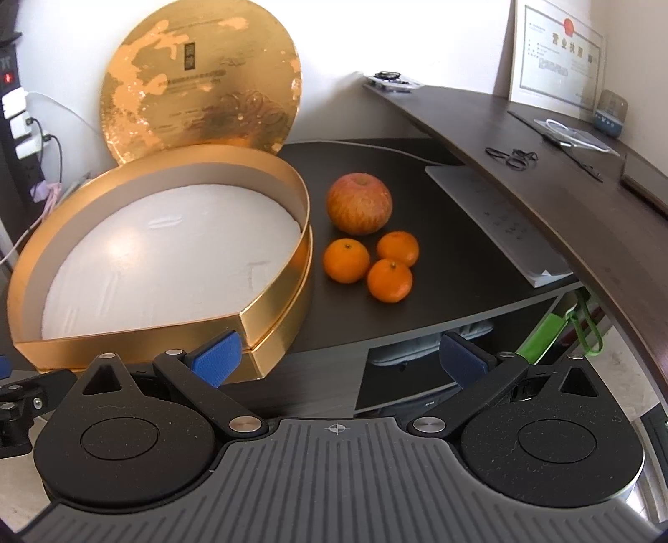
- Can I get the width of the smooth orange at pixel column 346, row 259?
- 0.047 m.
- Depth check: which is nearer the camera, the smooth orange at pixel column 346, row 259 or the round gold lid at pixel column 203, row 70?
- The smooth orange.
